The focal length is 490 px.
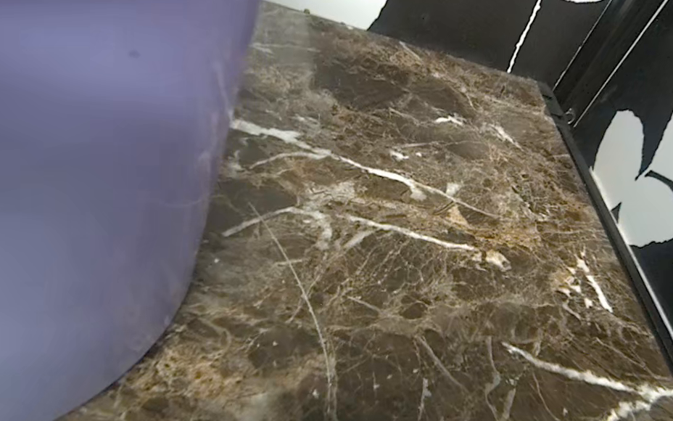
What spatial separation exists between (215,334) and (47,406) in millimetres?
63

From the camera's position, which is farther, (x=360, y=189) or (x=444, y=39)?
(x=444, y=39)

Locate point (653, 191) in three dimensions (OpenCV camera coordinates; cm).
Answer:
(28.2, -1.5, 39.6)

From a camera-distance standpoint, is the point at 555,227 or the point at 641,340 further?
the point at 555,227

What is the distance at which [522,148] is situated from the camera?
377mm

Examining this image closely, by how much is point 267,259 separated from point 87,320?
4.21 inches

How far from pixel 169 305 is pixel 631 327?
0.267 metres

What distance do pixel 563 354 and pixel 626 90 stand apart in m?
0.307

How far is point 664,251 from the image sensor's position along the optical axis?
37.7 cm

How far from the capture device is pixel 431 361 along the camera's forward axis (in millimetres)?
236

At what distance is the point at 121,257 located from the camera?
0.457 ft

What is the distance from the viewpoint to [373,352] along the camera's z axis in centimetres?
23.2

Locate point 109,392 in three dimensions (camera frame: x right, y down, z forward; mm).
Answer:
(-83, 64, 196)

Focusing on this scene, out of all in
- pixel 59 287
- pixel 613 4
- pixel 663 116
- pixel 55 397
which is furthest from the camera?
pixel 613 4

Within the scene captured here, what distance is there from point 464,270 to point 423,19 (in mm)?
267

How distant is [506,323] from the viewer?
262 millimetres

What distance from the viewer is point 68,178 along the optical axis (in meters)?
0.105

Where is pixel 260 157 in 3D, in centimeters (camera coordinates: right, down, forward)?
(-4.2, -2.9, 29.5)

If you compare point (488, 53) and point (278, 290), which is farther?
point (488, 53)

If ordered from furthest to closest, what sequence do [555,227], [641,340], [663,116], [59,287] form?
1. [663,116]
2. [555,227]
3. [641,340]
4. [59,287]

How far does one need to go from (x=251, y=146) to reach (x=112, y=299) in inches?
6.21

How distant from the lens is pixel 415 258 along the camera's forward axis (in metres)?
0.276

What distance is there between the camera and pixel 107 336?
6.58 inches
